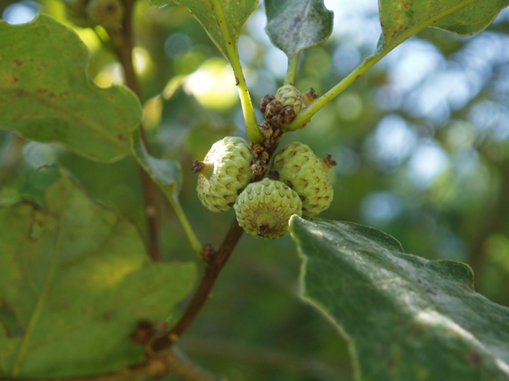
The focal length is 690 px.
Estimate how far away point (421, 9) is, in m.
0.13
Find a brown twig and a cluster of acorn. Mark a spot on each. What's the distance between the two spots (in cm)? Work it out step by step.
Brown twig: at (217, 256), depth ≈ 14.1 cm
Cluster of acorn: at (266, 194), depth ≈ 12.7 cm
Offset across the image ≈ 1.6 cm
Depth offset = 14.1 - 12.7 = 1.4 cm
Total distance = √(offset across the image² + depth offset²) = √(1.6² + 1.4²) = 2.1 cm
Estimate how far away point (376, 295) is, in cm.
10.8
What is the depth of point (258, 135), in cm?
13.1
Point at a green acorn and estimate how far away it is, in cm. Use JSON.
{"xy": [223, 173], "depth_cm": 13.4}
